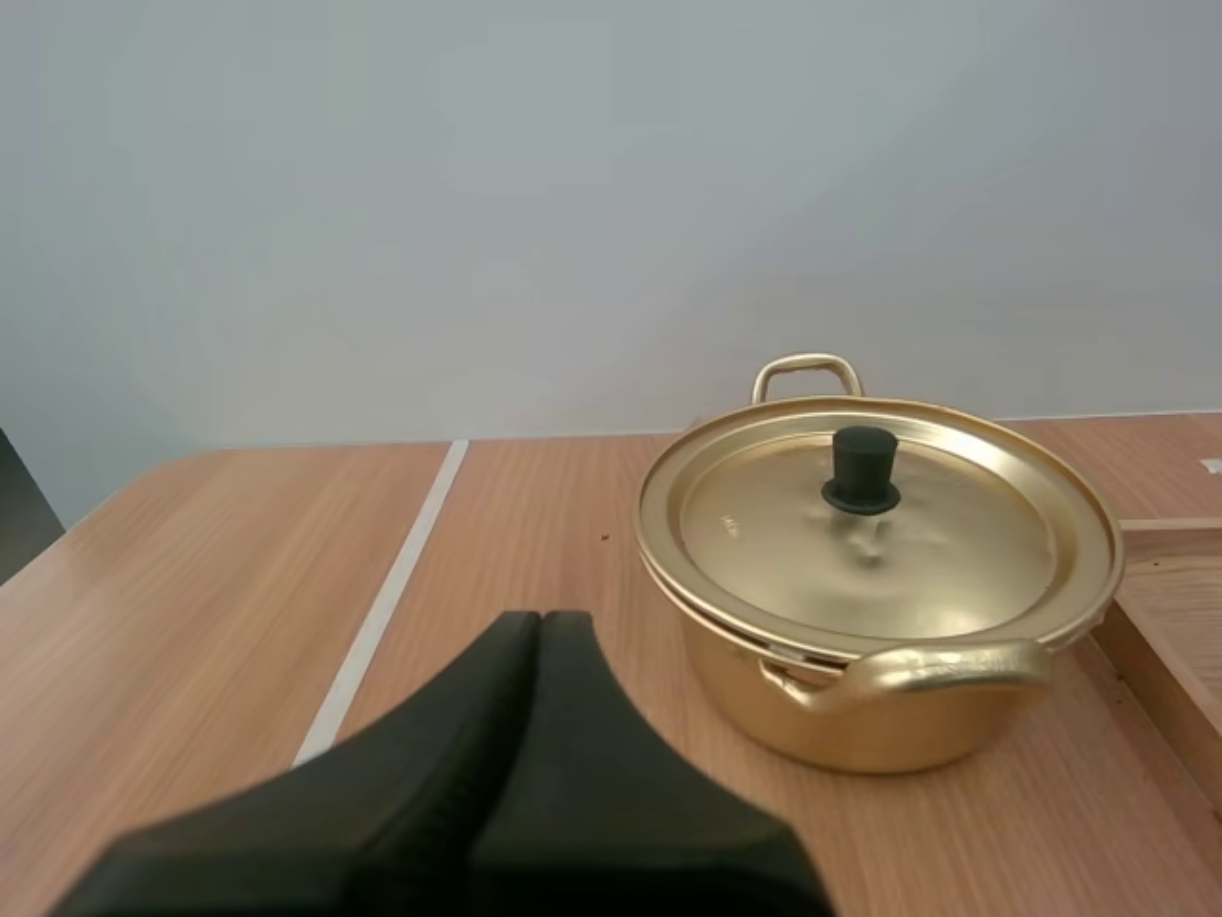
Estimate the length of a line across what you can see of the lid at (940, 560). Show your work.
True span ≈ 17.0 cm
Endpoints: (671, 447), (1090, 623)
Span in pixels = √((1090 - 671)² + (623 - 447)²) = 454 px
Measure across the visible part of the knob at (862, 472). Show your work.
True span ≈ 3.2 cm
Endpoints: (862, 426), (862, 514)
Span in pixels = 514 - 426 = 88 px
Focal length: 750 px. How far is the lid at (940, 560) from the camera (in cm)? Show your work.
Depth = focal length × true span / span in pixels = 750 × 17.0 / 454 = 28.1 cm
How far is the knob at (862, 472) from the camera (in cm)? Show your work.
Depth = focal length × true span / span in pixels = 750 × 3.2 / 88 = 27.3 cm
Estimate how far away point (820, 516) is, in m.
0.27
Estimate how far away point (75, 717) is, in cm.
30.6
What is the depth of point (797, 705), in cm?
23.3
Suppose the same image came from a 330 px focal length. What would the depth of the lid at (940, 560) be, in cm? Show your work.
Depth = focal length × true span / span in pixels = 330 × 17.0 / 454 = 12.4 cm
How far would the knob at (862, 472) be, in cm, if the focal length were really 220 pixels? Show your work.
Depth = focal length × true span / span in pixels = 220 × 3.2 / 88 = 8.0 cm
